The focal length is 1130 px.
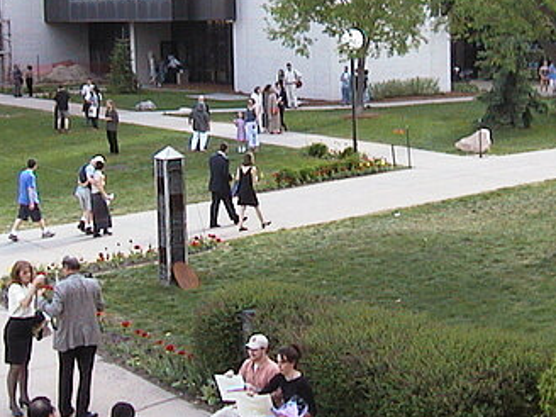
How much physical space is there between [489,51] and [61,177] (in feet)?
37.2

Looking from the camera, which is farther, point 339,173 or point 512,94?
point 512,94

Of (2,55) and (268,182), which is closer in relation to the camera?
(268,182)

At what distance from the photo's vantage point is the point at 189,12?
48.3 meters

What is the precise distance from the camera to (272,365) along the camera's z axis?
8.99m

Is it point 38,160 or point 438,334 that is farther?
point 38,160

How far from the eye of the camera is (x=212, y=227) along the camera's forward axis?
19688 millimetres

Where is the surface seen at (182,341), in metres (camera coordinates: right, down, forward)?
(-1.04, 1.45, 12.66)

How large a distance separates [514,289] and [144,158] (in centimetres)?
1593

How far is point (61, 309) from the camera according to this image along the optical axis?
398 inches

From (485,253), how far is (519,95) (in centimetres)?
1648

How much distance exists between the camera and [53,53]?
2461 inches

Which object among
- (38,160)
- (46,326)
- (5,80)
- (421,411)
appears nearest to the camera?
(421,411)

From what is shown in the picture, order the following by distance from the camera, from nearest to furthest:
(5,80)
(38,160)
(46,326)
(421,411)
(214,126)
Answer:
1. (421,411)
2. (46,326)
3. (38,160)
4. (214,126)
5. (5,80)

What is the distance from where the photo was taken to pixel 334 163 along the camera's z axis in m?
24.9

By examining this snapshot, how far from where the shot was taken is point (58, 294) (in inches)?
401

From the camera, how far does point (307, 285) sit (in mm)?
14749

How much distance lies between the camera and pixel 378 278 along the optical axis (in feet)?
49.2

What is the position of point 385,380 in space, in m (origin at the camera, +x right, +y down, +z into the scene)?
(0.83, 1.32, 8.81)

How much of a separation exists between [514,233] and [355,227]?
278 cm

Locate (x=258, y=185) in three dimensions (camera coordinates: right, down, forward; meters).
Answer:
(-0.40, -0.48, 23.73)

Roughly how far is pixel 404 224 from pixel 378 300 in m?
5.35

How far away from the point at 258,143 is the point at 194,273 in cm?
1388
